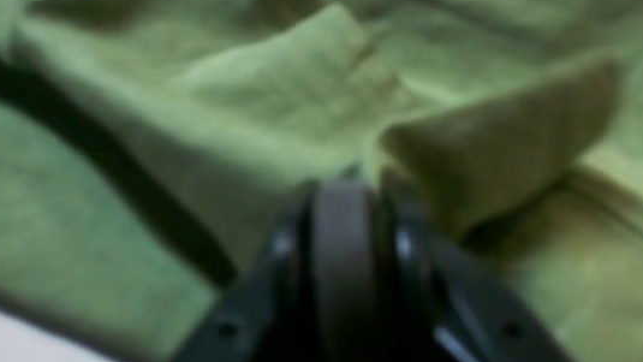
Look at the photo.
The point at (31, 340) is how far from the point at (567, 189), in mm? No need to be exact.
148
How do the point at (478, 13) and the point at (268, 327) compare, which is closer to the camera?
point at (268, 327)
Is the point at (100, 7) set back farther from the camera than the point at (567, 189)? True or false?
True
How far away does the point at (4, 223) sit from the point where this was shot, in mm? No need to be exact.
189
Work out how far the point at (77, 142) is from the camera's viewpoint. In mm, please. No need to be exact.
198
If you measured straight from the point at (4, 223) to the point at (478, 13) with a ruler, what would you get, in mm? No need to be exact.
144
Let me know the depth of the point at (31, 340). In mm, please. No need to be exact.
182
